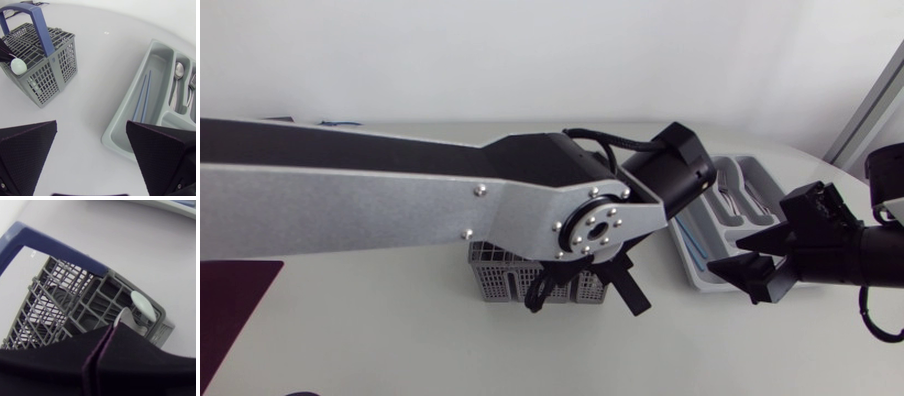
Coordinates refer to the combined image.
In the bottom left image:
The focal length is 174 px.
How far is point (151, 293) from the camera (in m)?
0.26
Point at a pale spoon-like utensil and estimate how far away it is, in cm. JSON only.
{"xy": [142, 302], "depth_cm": 11.6}
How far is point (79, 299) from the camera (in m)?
0.15
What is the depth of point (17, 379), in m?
0.04
